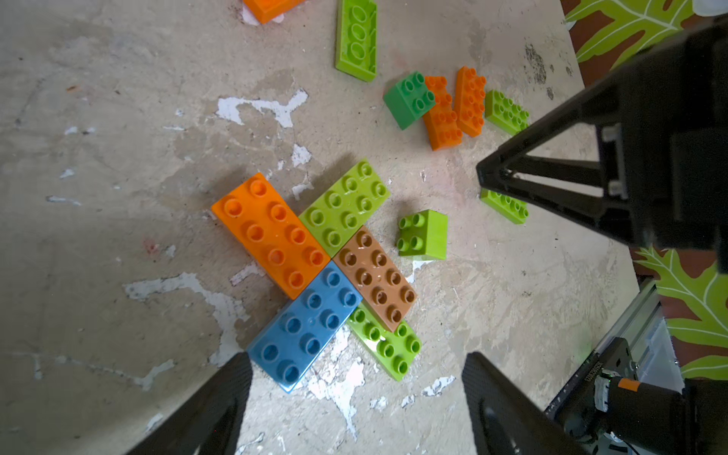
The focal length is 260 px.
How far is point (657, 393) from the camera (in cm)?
27.3
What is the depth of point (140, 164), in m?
0.134
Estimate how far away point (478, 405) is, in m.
0.087
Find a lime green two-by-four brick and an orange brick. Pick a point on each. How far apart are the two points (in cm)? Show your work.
Lime green two-by-four brick: at (395, 348), depth ≈ 18.1 cm
Orange brick: at (254, 211), depth ≈ 13.9 cm
Gap in the image plane ≈ 12.2 cm
Depth gap = 18.1 - 13.9 = 4.2 cm
Straight-line distance = sqrt(gap in the image plane^2 + depth gap^2) = sqrt(12.2^2 + 4.2^2) = 12.9 cm
